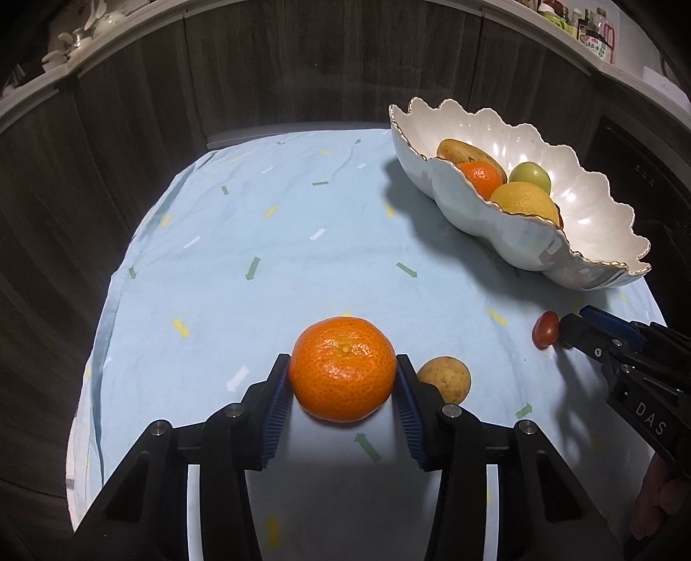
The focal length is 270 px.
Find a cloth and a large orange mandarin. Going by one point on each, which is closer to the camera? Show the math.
Cloth: at (272, 236), depth ≈ 17.8 cm
Large orange mandarin: at (341, 370), depth ≈ 9.1 cm
Comparison: 9.1 < 17.8
Closer: large orange mandarin
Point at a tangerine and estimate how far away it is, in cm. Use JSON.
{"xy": [483, 176], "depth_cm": 17.0}
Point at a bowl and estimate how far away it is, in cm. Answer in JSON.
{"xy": [560, 250], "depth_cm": 10.5}
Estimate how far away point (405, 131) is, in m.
0.205
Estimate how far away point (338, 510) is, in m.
0.085
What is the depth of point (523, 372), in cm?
12.4
